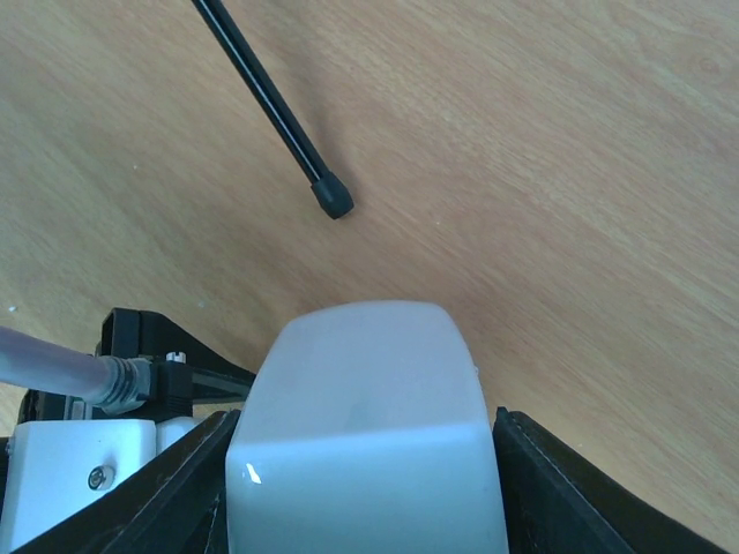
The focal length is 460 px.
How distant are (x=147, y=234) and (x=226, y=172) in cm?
6.1

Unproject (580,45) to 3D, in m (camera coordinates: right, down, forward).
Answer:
(0.140, -0.149, 0.293)

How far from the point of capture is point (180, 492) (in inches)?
2.51

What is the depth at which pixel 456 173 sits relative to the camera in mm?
278

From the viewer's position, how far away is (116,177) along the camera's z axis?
0.28 metres

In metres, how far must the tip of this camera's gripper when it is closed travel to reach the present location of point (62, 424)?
0.08

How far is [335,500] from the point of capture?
65 millimetres

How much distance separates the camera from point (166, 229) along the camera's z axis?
275mm

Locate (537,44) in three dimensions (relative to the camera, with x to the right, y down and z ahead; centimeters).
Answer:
(11.2, -15.0, 29.4)

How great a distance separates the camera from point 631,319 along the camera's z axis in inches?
10.15

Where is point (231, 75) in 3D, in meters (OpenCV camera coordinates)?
(-0.088, -0.129, 0.295)

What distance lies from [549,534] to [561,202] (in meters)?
0.23

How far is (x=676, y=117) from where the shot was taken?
282mm

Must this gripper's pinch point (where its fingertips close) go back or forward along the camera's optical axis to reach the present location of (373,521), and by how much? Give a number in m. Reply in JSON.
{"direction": "back", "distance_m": 0.031}

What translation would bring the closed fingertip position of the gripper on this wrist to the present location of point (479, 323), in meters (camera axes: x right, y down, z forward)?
(0.064, -0.005, 0.164)

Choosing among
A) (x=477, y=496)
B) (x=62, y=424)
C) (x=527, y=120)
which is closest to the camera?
(x=477, y=496)

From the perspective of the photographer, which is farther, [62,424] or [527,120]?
[527,120]

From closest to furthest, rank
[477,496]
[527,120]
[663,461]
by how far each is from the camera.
[477,496] → [663,461] → [527,120]

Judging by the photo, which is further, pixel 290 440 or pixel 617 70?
pixel 617 70

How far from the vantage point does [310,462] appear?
0.217 feet

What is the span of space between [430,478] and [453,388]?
0.062 feet

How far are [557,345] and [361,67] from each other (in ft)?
0.69

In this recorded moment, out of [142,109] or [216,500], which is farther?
[142,109]

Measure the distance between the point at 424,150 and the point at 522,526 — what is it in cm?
23.5

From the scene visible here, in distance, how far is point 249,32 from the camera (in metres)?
0.30

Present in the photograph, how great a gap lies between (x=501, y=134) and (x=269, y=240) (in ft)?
0.52

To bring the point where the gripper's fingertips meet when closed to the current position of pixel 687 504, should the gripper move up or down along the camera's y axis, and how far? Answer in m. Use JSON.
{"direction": "down", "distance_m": 0.089}
